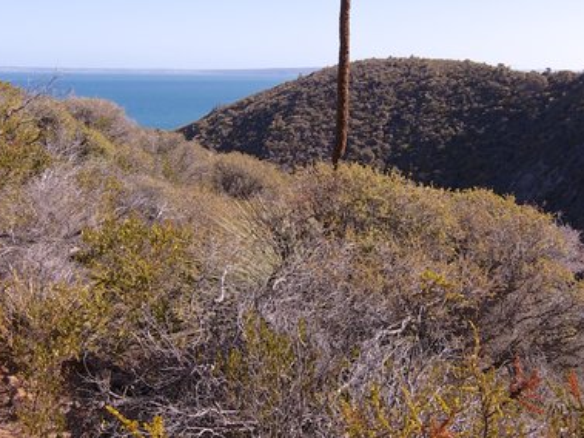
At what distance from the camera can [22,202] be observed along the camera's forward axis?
285 inches

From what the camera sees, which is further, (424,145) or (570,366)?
(424,145)

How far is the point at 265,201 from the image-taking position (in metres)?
8.51

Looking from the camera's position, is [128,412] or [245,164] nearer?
[128,412]

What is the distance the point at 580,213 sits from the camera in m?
30.1

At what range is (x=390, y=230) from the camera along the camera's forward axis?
738 centimetres

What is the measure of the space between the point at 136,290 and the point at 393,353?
74.1 inches

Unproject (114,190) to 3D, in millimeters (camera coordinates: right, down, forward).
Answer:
(-2304, -394, 9079)

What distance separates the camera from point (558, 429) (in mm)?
3289

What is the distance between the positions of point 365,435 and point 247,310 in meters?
1.68

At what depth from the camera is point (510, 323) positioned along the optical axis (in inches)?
268

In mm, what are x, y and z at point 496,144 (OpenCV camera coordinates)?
(12199, -4427, 38059)

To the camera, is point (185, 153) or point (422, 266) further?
point (185, 153)

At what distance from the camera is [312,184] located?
8.01 meters

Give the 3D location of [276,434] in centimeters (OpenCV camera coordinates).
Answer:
(-6, 108, 346)

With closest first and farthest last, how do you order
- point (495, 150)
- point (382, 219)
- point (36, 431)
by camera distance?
1. point (36, 431)
2. point (382, 219)
3. point (495, 150)

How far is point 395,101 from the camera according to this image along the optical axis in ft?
142

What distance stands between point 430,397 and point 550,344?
446 cm

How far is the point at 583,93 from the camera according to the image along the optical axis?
37.8 m

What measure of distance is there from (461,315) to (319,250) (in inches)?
63.6

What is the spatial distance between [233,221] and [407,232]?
199cm

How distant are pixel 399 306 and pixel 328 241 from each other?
1185 mm

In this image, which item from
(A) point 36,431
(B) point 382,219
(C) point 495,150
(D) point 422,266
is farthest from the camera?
(C) point 495,150
